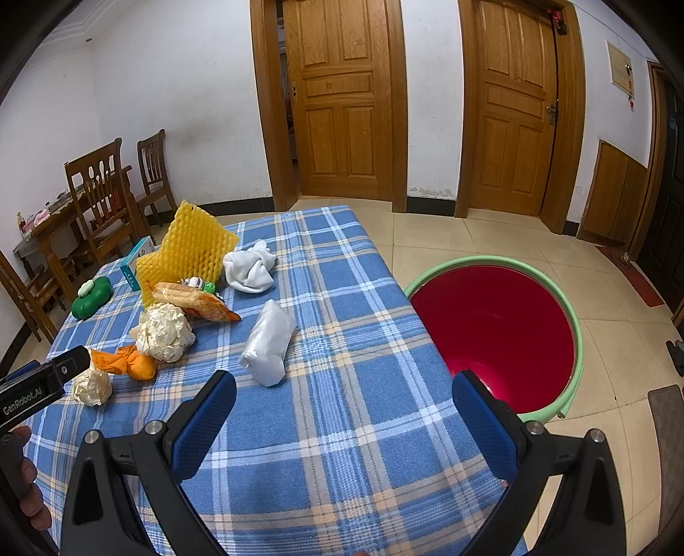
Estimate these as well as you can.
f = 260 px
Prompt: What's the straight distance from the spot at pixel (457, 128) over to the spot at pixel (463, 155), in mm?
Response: 187 mm

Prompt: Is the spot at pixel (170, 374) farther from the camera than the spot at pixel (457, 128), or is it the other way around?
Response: The spot at pixel (457, 128)

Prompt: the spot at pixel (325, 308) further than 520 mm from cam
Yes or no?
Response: No

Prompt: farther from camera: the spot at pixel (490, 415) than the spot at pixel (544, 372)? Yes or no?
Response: No

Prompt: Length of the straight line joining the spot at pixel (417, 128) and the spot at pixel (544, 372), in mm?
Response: 1589 mm

